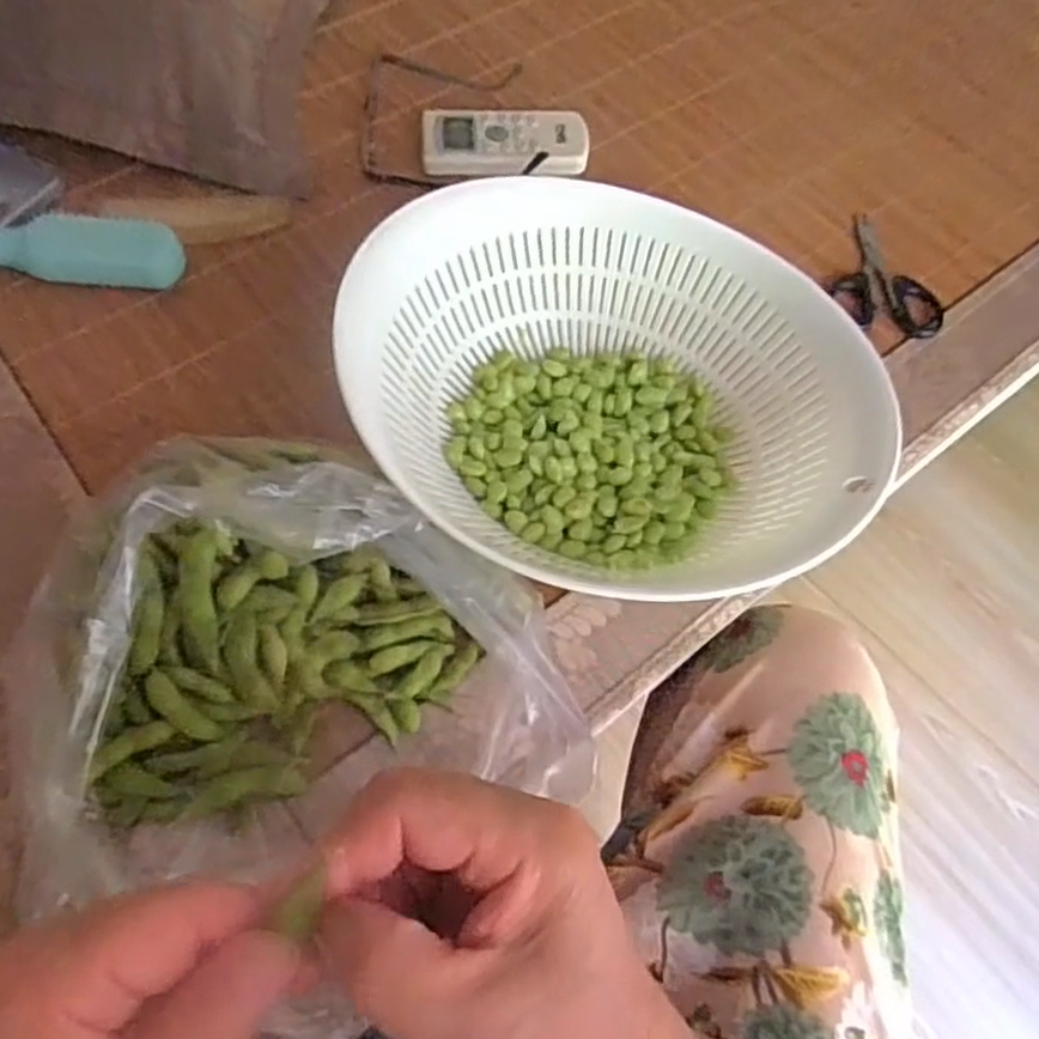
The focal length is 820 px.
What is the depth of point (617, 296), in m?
0.407
